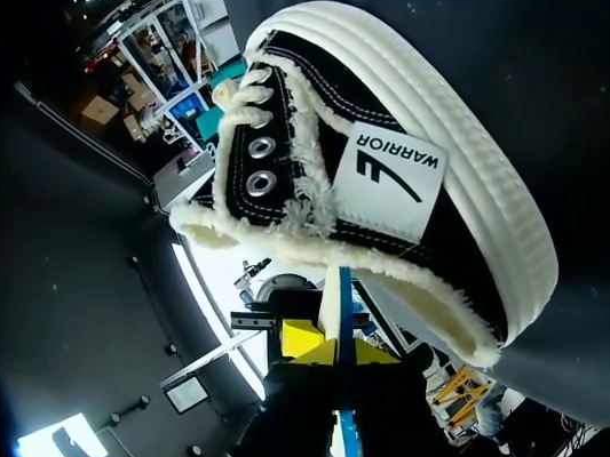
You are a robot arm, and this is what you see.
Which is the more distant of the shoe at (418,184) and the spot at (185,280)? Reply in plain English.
That would be the spot at (185,280).
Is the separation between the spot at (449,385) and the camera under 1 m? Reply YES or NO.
NO
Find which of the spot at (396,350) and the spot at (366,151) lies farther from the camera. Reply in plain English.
The farther one is the spot at (396,350).
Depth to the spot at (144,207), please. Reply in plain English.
Looks like 3.28 m.
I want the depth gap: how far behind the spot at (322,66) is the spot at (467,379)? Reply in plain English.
The spot at (467,379) is 2.06 m farther back.
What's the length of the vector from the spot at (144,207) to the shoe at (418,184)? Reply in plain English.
4.19 m
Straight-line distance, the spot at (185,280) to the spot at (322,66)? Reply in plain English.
The distance is about 3.72 m.
